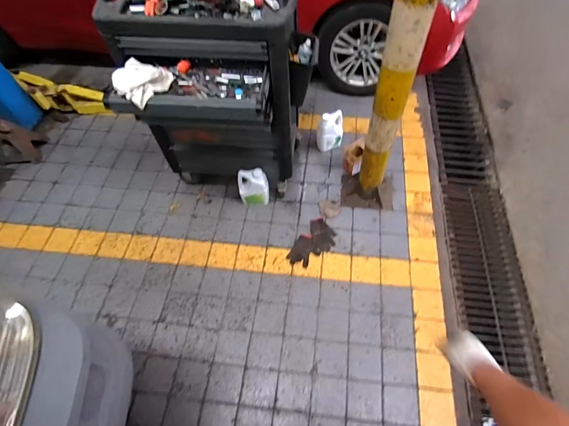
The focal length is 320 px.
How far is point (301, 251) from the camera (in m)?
1.70
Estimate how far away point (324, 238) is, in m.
1.73
